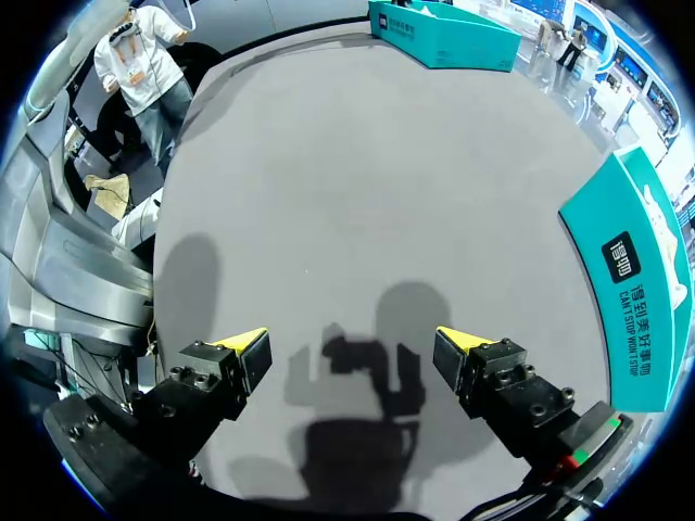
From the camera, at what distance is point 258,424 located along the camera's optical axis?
0.594 feet

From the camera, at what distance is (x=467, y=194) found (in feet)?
0.841

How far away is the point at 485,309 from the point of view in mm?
206

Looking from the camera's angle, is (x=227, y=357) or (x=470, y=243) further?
(x=470, y=243)

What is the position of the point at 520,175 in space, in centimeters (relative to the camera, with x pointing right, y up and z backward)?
(24.8, 11.1, -26.1)

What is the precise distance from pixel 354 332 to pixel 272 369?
9.6 cm

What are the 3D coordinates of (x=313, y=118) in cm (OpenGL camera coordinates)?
(-6.6, 22.0, -33.6)

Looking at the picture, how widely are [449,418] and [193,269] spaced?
0.352 m

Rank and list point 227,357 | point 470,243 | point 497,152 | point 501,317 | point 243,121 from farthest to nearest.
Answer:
point 243,121 → point 497,152 → point 470,243 → point 501,317 → point 227,357

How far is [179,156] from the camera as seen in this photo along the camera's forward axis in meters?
0.357

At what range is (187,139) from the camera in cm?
37.8

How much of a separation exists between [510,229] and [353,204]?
198 millimetres

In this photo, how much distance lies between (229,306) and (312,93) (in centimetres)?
40.1

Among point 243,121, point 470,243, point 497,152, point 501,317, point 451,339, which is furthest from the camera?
point 243,121

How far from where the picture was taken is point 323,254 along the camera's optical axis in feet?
0.809

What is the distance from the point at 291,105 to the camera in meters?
0.361

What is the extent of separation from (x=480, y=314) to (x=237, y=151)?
42.0cm

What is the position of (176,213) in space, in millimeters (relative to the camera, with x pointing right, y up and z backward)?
(-294, 62, -298)

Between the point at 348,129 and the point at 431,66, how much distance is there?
30.7 centimetres

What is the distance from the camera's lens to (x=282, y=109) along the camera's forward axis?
1.184 feet

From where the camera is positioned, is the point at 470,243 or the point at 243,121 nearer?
the point at 470,243

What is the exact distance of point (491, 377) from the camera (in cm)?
6.2

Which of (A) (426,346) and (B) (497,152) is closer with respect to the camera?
(A) (426,346)
